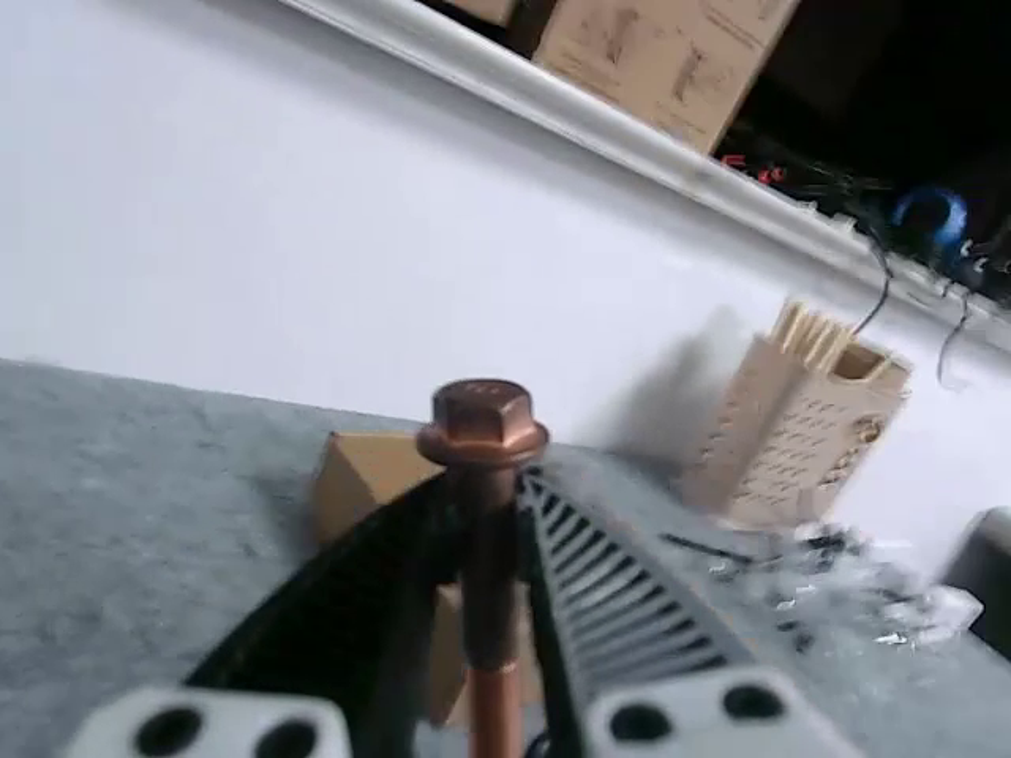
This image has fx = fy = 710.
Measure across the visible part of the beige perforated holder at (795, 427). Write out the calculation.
Actual size ≈ 16.9 cm
Opposite edges: (726, 395), (858, 464)
Size in pixels = √((858 − 726)² + (464 − 395)²) = 149 px
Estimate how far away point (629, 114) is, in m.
0.634
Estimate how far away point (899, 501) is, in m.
1.025
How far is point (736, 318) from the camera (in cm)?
78.7
